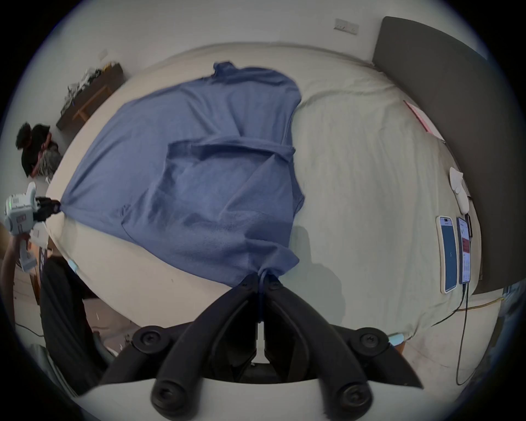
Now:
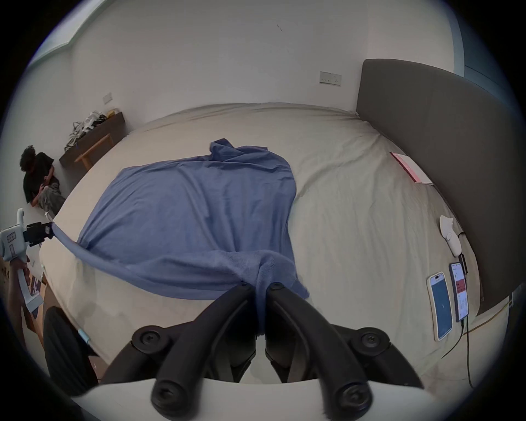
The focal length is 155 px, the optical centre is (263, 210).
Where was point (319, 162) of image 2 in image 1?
[328, 86]
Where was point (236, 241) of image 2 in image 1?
[235, 135]
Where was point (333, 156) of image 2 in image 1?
[343, 84]
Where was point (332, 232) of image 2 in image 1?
[339, 138]
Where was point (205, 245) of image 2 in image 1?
[201, 140]
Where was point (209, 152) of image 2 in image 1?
[212, 71]
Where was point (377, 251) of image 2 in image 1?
[387, 167]
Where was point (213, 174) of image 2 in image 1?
[216, 88]
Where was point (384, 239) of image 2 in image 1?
[394, 160]
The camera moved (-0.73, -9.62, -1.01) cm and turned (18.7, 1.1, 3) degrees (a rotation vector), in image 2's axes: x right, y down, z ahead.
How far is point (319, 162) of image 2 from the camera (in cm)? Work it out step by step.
Same point in image 1: (328, 86)
Lens distortion: too large to triangulate
Depth ≈ 44.0 cm
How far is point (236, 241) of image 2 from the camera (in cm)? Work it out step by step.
Same point in image 1: (235, 135)
Lens distortion: too large to triangulate
Depth ≈ 27.2 cm
